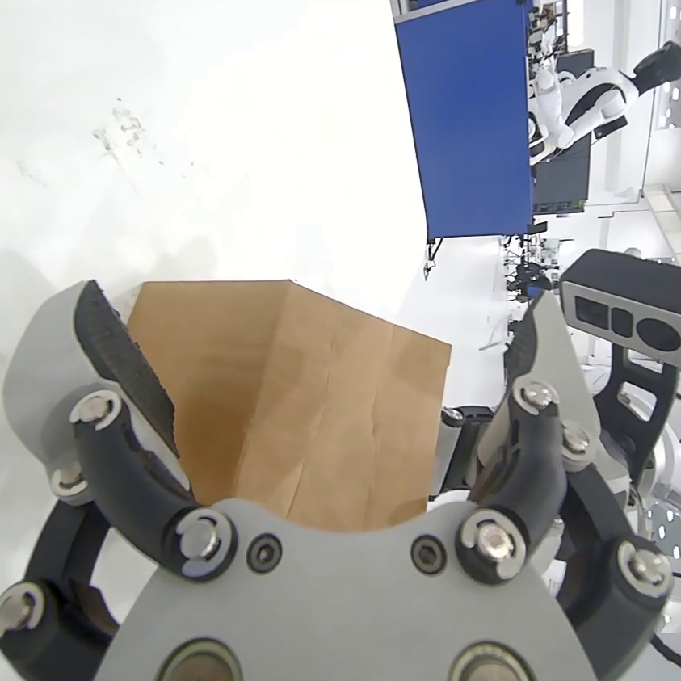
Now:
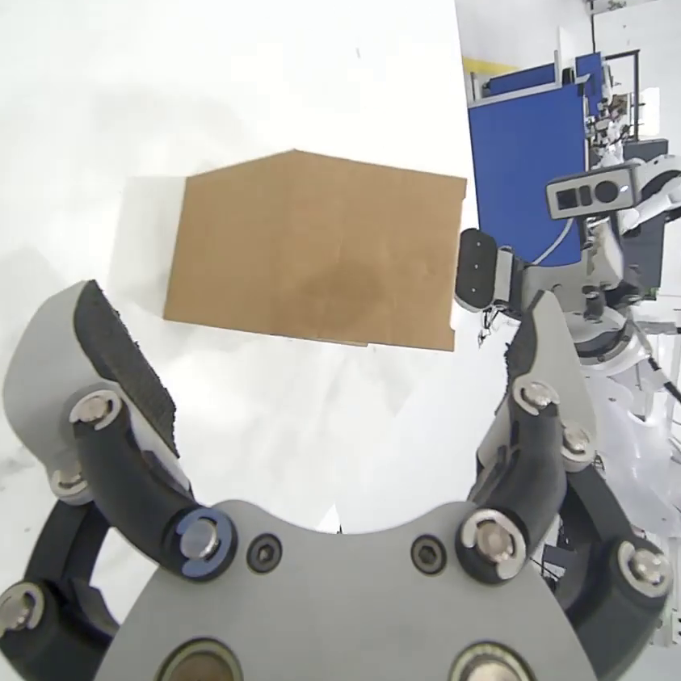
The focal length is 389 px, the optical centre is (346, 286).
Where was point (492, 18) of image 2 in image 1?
out of view
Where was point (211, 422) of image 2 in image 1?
hidden
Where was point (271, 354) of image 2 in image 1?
hidden
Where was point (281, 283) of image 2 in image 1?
moved
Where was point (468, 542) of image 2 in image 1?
on the gripper
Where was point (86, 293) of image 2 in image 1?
on the gripper
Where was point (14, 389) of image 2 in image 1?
on the gripper
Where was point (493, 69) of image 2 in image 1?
out of view
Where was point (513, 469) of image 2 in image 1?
on the gripper
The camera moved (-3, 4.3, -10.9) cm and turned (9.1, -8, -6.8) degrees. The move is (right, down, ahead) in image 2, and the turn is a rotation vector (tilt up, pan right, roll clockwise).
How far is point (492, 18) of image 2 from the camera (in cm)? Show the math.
Match in image 1: out of view, so can't triangulate
Depth by eye ≈ 292.3 cm
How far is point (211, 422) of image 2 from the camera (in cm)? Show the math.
Match in image 1: hidden, so can't triangulate
Depth by eye ≈ 22.7 cm
